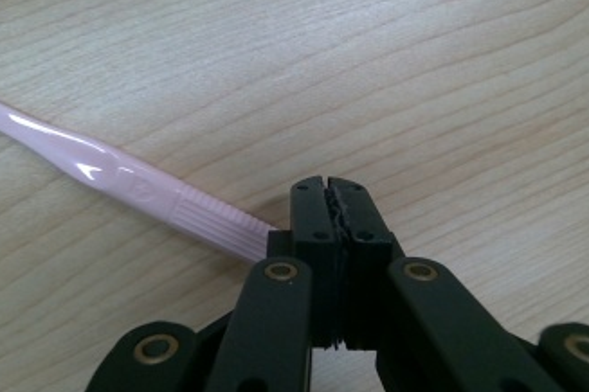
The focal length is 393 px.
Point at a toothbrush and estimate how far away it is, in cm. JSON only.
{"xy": [130, 182], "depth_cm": 10.8}
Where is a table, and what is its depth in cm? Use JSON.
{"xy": [490, 98], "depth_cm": 12.5}
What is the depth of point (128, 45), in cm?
10.4
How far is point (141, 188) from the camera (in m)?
0.109
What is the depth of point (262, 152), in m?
0.114
